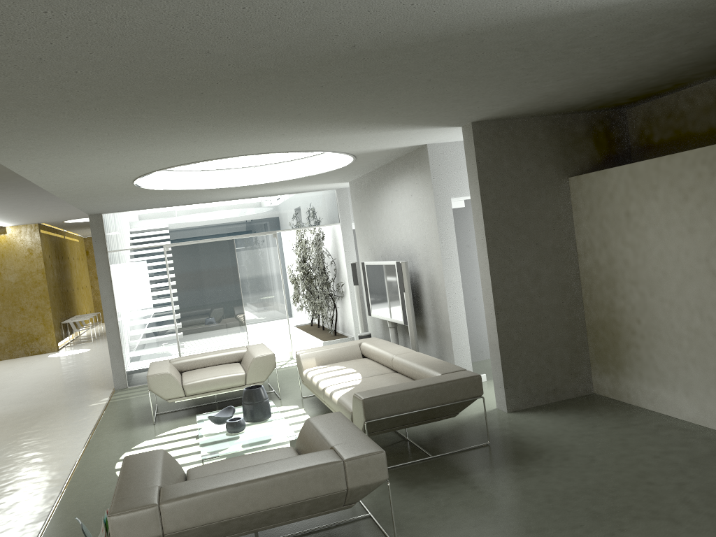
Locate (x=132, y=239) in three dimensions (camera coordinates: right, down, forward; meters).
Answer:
(-3.48, -0.45, 9.57)

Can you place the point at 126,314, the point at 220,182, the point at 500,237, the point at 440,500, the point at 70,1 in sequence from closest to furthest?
the point at 70,1
the point at 440,500
the point at 500,237
the point at 220,182
the point at 126,314

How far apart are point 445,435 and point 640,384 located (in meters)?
1.75

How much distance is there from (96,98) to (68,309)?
54.5ft

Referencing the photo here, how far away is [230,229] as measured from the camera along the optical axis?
32.8 ft

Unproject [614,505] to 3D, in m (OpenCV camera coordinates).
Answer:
(1.53, 1.41, 3.69)

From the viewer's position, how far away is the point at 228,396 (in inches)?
316

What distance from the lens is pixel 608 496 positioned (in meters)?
3.81

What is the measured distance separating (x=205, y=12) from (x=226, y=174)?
5860 millimetres

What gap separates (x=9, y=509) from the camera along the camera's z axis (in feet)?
16.3

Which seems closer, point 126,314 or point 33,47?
point 33,47

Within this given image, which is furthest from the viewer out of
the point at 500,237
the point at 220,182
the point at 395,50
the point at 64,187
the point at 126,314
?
the point at 126,314

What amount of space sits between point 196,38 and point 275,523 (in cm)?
255

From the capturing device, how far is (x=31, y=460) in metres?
6.28

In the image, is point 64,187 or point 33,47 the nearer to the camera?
point 33,47

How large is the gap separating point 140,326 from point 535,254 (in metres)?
6.37

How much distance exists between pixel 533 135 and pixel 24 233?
14.0 m

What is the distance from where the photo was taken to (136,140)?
4.54 meters

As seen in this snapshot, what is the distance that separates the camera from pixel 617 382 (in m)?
5.67

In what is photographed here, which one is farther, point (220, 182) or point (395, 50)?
point (220, 182)

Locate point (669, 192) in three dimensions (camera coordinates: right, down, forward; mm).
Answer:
(2397, -584, 4771)

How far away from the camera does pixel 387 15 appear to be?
2662mm

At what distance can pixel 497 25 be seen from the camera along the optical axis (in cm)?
300
